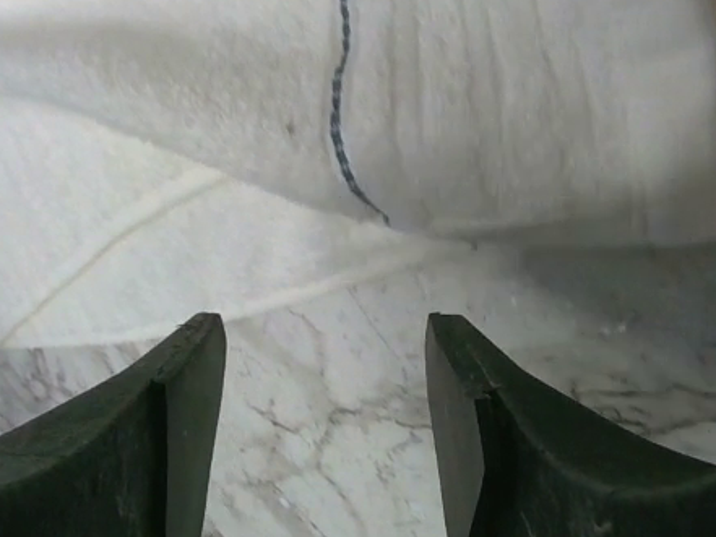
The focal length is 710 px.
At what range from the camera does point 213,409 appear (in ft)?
0.443

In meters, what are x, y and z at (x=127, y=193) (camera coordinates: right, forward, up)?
(-0.085, 0.258, 0.028)

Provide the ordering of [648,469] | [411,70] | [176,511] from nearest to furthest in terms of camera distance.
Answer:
[648,469], [176,511], [411,70]

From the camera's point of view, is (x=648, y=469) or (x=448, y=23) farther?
(x=448, y=23)

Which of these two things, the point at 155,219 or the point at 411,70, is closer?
the point at 411,70

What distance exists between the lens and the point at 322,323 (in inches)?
8.48

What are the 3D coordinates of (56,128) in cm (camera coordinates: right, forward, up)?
(-11.9, 27.4, 5.5)

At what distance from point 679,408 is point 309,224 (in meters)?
0.103

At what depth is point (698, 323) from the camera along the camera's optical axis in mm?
131

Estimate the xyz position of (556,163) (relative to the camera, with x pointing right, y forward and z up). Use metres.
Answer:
(0.039, 0.137, 0.021)

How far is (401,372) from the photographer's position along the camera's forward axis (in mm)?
199

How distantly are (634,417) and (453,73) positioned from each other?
0.268 feet

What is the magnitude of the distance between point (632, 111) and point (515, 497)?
0.076m

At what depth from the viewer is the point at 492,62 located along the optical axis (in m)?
0.136

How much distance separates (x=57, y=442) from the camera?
0.081 meters

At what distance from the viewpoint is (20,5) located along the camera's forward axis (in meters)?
0.238

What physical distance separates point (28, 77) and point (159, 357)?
176 mm

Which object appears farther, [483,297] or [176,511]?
[483,297]

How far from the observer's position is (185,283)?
0.858 feet

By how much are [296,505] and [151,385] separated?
197 millimetres

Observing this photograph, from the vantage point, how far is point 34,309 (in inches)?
15.55

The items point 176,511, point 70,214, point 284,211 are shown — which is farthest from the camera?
point 70,214

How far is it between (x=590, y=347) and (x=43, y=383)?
0.421m
